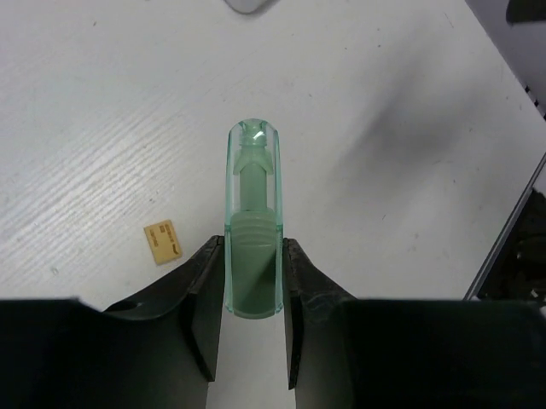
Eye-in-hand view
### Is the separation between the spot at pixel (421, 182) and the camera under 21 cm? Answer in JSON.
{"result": false}

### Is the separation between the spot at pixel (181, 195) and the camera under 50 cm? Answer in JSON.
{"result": true}

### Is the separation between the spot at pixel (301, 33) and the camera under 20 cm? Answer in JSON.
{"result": false}

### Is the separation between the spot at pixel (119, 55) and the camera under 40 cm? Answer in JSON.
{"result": true}

